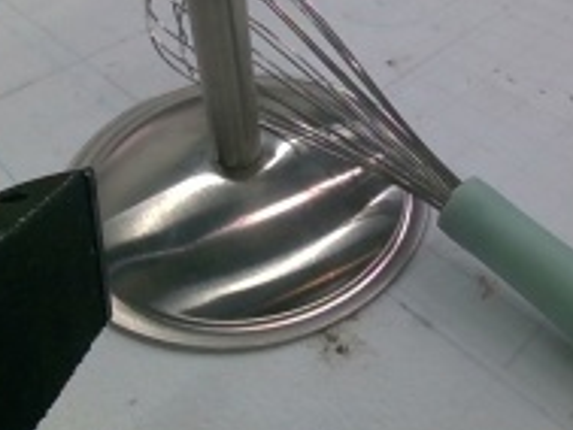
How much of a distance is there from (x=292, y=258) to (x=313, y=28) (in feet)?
0.53

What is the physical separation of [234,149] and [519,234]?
10.8cm

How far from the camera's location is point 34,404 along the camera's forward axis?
0.255 feet

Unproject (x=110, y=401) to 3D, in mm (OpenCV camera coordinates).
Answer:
(-54, 58, 219)

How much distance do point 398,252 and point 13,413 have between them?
185 mm

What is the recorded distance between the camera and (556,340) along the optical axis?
0.22 meters

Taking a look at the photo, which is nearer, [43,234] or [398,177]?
[43,234]

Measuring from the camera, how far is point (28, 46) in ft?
1.16

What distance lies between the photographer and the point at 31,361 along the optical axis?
3.03 inches

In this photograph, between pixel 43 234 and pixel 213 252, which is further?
pixel 213 252

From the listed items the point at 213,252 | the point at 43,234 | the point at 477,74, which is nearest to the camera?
the point at 43,234

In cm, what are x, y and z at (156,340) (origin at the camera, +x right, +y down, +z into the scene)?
(-4.2, 4.1, 22.7)

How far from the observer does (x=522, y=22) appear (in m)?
0.34

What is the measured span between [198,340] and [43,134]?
5.40 inches

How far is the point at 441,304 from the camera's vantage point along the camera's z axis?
229 mm

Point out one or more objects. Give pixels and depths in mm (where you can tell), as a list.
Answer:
- mint-handled wire whisk (559,283)
- upright metal stand (234,231): 248 mm

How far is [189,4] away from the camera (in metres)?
0.20

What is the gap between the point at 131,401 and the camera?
21.9 cm
